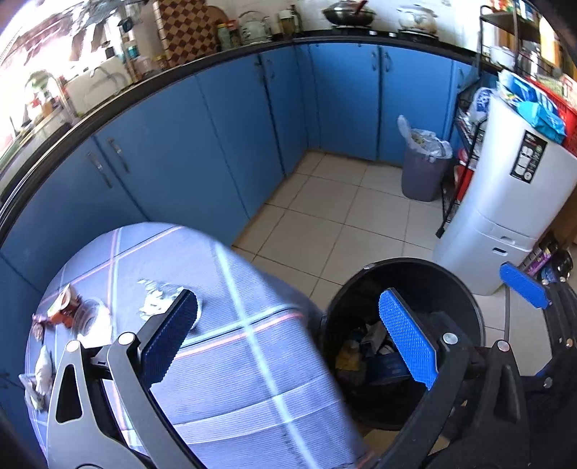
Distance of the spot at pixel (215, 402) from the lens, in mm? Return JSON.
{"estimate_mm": 134}

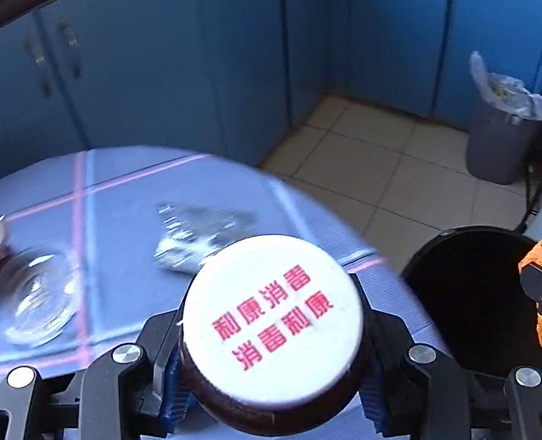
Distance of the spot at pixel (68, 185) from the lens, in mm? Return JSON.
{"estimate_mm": 320}

